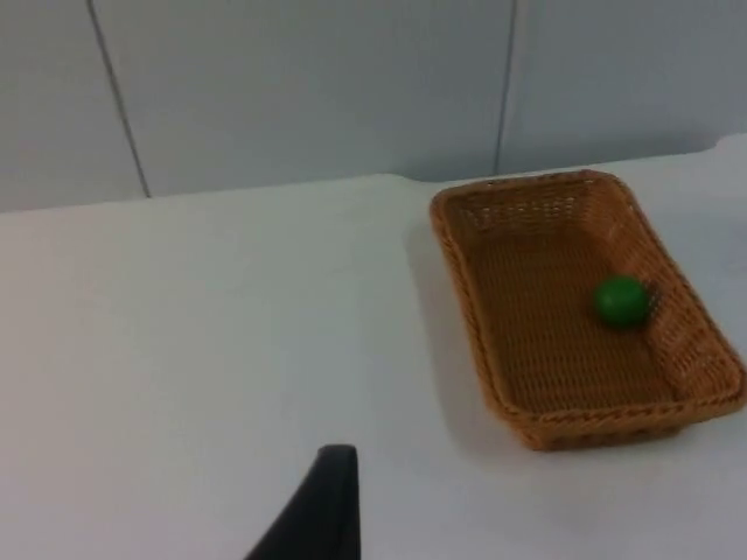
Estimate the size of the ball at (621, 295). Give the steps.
Real size ≈ 4.5 cm
Edge pixels: (621, 275), (621, 327)
Apparent size = 327 − 275 = 52 px
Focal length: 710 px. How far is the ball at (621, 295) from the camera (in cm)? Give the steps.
Depth = focal length × real size / apparent size = 710 × 4.5 / 52 = 61.4 cm
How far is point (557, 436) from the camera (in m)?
0.535
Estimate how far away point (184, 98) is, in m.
0.755
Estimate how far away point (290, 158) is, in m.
0.821
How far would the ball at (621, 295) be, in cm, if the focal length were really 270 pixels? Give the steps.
Depth = focal length × real size / apparent size = 270 × 4.5 / 52 = 23.4 cm
